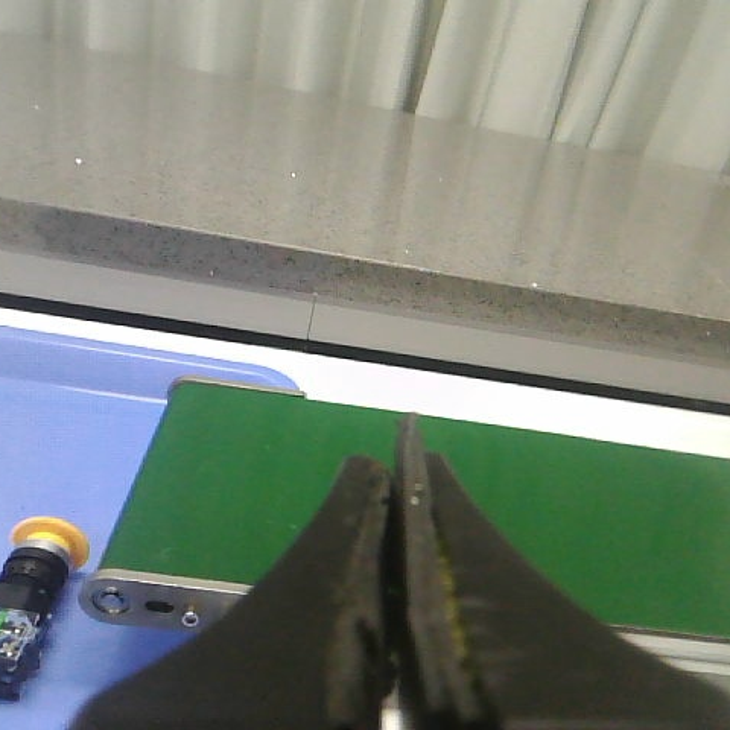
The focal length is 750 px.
What vertical offset, in the gripper frame, lies between the button @ (6, 596) and the gripper's approach axis? Tell me briefly.
Nudge it 6.1 in down.
how much left or right till im lined up with the button @ (6, 596)
Tell me briefly.
6.6 in to the left, roughly.
you're the gripper. is the green belt @ (575, 516) less than 20 in from your fingertips?
yep
